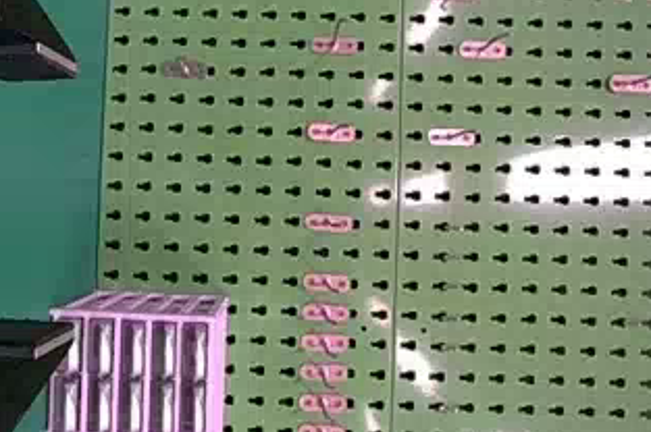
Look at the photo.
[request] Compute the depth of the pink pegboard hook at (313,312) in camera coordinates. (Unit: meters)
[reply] 0.744
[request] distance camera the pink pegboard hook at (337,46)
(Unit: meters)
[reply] 0.749
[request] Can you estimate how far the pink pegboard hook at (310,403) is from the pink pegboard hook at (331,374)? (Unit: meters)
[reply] 0.059
